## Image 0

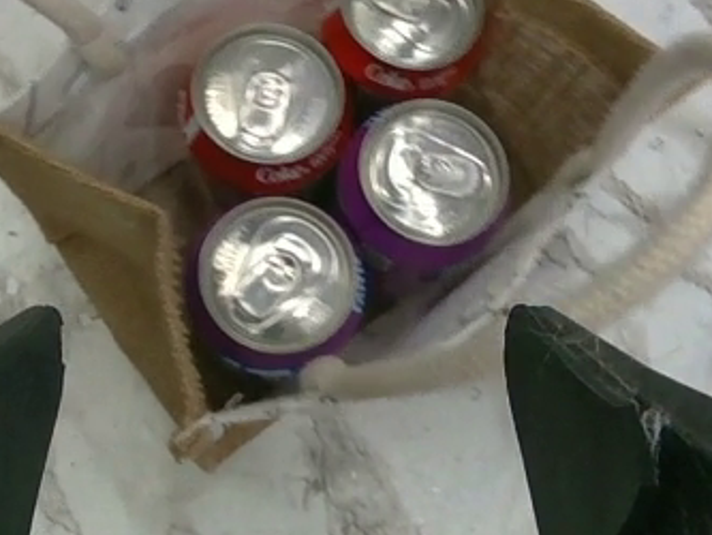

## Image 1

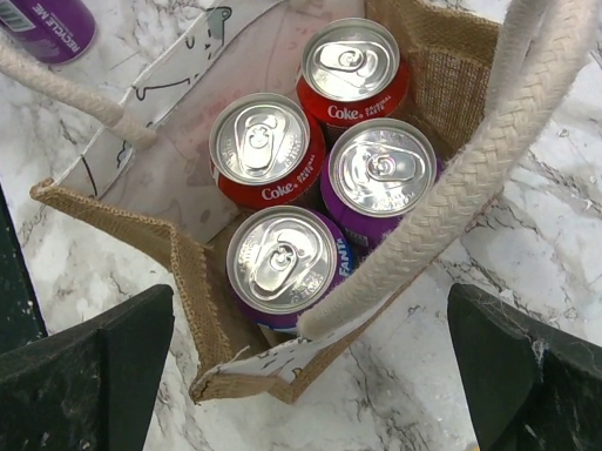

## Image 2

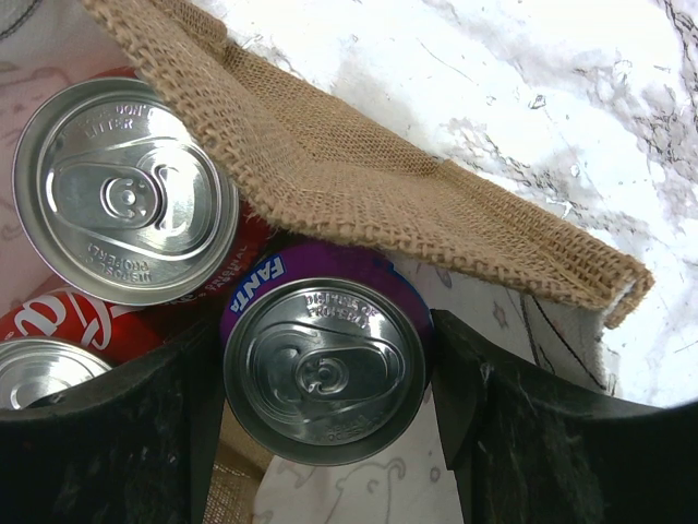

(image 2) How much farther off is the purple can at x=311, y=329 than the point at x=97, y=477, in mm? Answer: It's 39 mm deeper.
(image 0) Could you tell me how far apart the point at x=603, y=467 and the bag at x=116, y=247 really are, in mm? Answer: About 222 mm, straight-line.
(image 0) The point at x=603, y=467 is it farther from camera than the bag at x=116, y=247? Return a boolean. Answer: false
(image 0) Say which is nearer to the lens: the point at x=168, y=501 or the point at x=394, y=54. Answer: It's the point at x=394, y=54.
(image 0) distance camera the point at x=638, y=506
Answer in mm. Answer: Around 94 mm.
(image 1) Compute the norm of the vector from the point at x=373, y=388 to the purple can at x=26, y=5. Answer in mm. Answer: Best guess: 397 mm.
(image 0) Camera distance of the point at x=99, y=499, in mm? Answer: That's 376 mm.
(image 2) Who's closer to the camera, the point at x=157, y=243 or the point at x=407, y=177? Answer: I'd say the point at x=157, y=243.
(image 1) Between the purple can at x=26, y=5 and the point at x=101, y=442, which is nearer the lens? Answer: That would be the point at x=101, y=442.
